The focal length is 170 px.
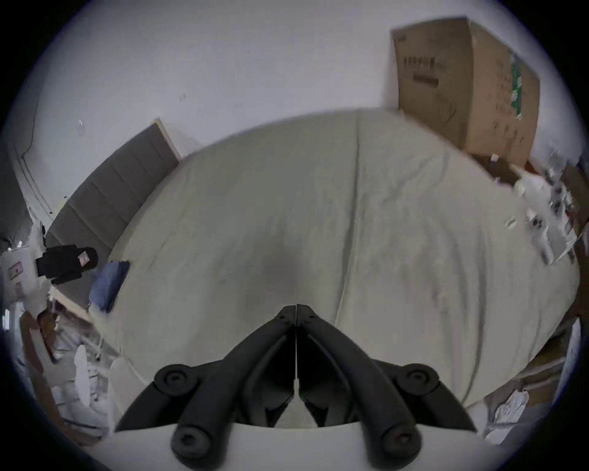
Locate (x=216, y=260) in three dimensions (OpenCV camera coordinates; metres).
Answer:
(-0.151, 0.047, 0.314)

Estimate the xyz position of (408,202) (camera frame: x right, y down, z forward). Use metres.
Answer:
(0.223, -0.065, 0.292)

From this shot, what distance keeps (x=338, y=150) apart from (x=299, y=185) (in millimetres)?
198

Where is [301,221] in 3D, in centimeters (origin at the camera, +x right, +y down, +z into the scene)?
(1.3, -2.7, 32.5)

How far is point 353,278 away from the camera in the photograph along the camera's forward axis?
0.762 feet

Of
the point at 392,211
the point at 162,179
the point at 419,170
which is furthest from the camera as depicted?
the point at 162,179

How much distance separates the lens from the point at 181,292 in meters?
0.282

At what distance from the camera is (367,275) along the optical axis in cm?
23.0

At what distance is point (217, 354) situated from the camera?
0.198m

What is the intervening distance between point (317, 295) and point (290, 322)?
15.3 centimetres

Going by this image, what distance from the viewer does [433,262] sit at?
0.687ft

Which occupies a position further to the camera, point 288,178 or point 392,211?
point 288,178

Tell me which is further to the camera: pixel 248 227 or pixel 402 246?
pixel 248 227

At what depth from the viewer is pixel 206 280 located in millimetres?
289

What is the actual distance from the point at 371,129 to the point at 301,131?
29.7 cm

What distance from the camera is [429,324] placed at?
16.1 cm

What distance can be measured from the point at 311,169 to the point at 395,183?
215mm

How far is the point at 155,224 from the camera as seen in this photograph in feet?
1.608

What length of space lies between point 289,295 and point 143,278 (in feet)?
1.299

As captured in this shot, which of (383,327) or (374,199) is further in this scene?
(374,199)

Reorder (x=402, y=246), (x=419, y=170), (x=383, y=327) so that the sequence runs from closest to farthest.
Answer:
(x=383, y=327)
(x=402, y=246)
(x=419, y=170)

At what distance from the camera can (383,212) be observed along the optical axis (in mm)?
292

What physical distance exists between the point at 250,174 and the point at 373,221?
1.265 ft
